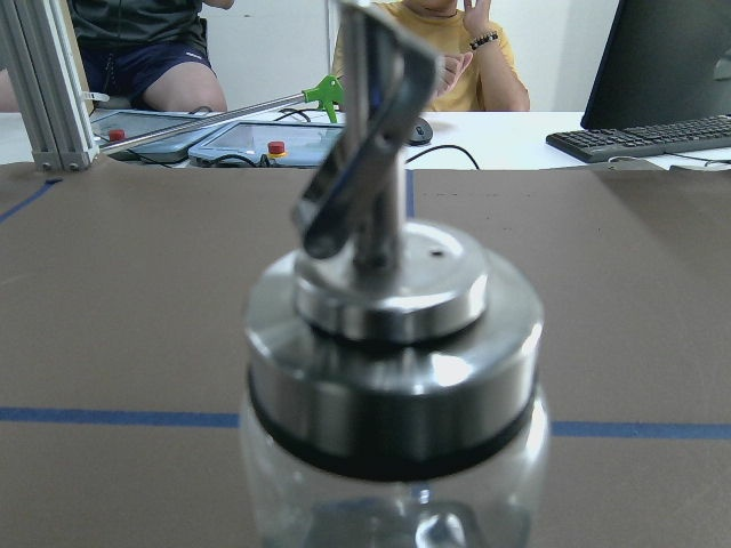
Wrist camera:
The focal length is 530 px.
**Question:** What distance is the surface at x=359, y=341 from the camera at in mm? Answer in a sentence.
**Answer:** The depth at the surface at x=359, y=341 is 144 mm.

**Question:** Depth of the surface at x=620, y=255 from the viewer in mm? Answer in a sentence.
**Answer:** The distance between the lens and the surface at x=620, y=255 is 448 mm.

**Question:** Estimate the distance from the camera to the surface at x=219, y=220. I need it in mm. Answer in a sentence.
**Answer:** The surface at x=219, y=220 sits 514 mm from the camera.

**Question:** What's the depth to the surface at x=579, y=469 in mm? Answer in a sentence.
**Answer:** The z-distance from the camera to the surface at x=579, y=469 is 258 mm.

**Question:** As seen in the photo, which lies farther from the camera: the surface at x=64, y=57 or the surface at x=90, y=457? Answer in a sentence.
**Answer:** In this photo, of the surface at x=64, y=57 and the surface at x=90, y=457, the more distant one is the surface at x=64, y=57.

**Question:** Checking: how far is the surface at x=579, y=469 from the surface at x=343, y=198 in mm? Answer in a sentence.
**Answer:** The distance separating the surface at x=579, y=469 and the surface at x=343, y=198 is roughly 204 mm.

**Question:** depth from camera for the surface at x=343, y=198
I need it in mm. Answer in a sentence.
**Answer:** Judging by eye, the surface at x=343, y=198 is 131 mm from the camera.

